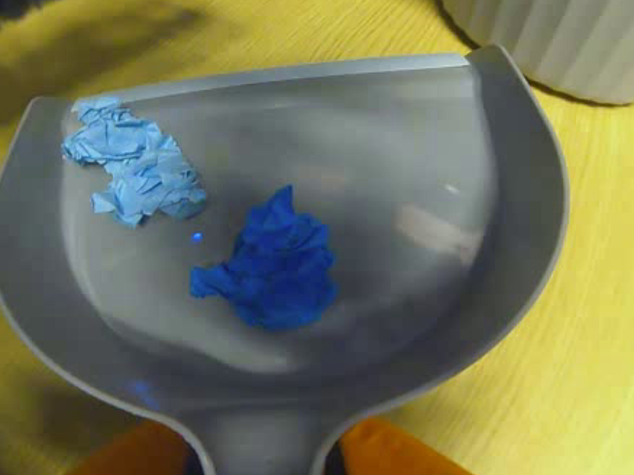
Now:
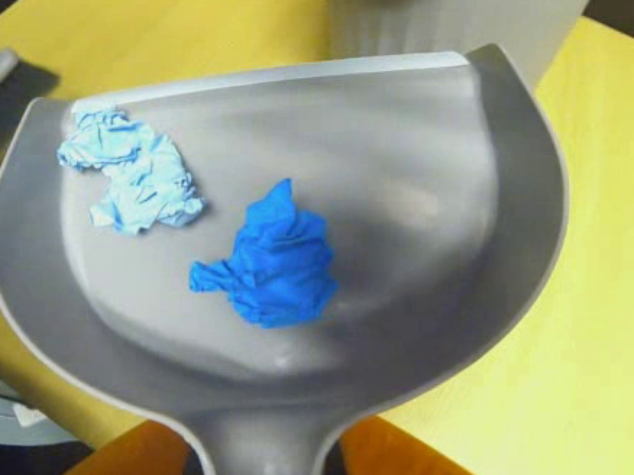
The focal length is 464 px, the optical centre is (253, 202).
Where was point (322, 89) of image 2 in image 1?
moved
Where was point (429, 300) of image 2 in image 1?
moved
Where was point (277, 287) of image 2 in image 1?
moved
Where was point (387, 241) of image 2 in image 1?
moved
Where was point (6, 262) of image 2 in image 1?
moved
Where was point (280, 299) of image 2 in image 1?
moved
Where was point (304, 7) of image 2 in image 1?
out of view
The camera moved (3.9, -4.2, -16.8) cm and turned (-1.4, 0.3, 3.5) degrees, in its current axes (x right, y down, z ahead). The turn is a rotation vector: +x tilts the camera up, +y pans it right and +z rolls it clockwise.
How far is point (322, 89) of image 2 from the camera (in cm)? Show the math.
In image 1: it moved, so can't triangulate
Depth by eye ≈ 17.7 cm
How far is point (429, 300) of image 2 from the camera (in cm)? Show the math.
In image 1: it moved, so can't triangulate
Depth by eye ≈ 14.6 cm
